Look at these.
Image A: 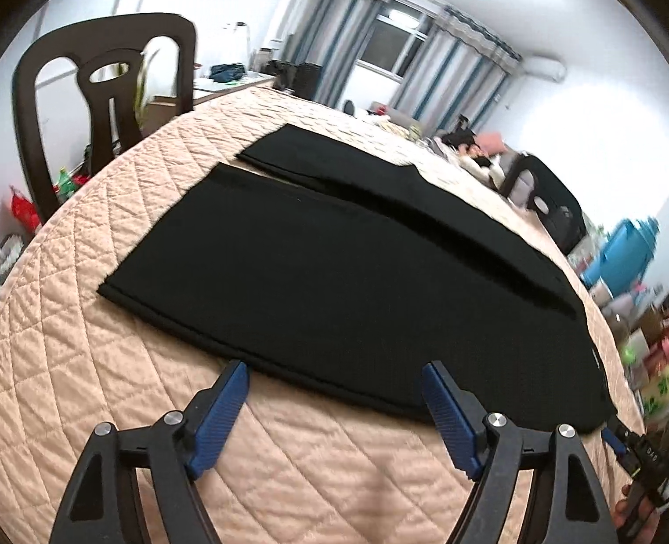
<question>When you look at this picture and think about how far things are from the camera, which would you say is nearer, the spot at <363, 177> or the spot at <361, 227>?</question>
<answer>the spot at <361, 227></answer>
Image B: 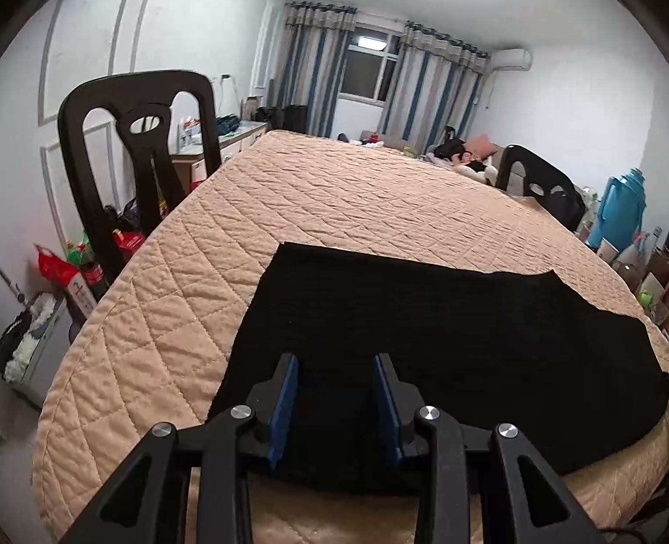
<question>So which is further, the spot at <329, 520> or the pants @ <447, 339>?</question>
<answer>the pants @ <447, 339></answer>
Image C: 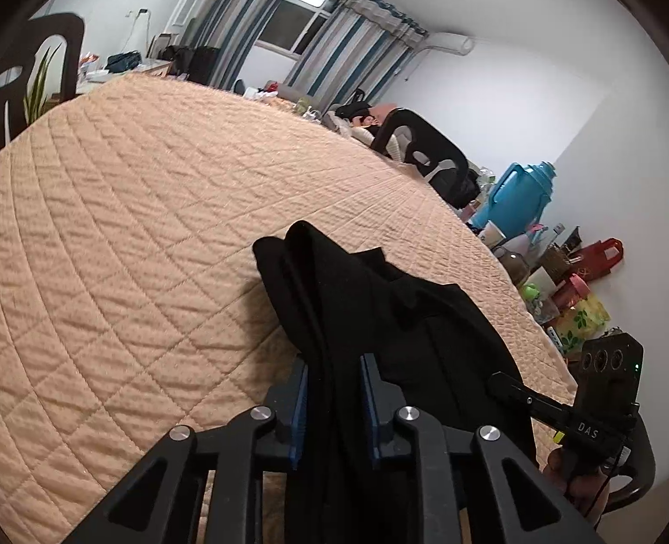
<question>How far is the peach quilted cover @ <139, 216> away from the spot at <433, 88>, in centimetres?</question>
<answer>roughly 417.5 centimetres</answer>
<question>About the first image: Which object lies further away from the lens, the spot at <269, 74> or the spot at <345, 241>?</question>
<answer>the spot at <269, 74></answer>
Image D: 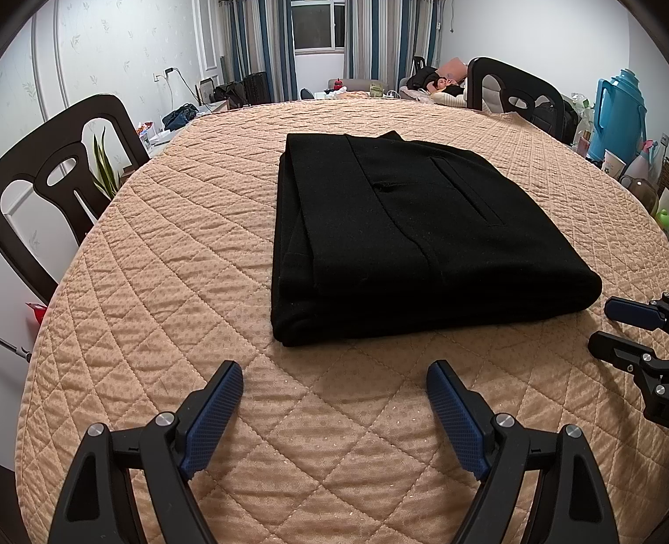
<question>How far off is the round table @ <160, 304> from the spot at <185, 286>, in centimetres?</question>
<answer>roughly 2.0 centimetres</answer>
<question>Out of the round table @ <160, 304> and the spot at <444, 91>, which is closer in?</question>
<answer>the round table @ <160, 304></answer>
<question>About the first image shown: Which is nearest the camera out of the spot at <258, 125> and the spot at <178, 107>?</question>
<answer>the spot at <258, 125></answer>
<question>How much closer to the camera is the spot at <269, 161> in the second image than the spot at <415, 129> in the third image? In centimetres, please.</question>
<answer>35.3 centimetres</answer>
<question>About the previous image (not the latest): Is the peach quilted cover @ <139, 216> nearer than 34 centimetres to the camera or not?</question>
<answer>yes</answer>
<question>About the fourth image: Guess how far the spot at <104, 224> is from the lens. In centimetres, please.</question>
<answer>roughly 21.4 centimetres</answer>
